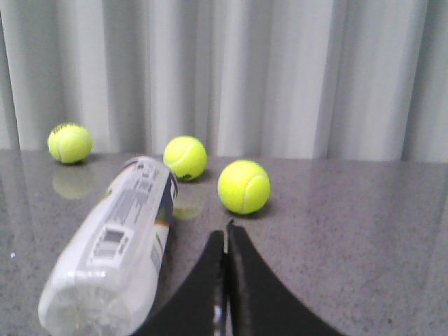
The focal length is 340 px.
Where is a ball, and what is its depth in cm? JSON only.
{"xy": [243, 182], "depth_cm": 41.3}
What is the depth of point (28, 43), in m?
0.61
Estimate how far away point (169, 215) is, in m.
0.34
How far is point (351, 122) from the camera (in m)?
0.68
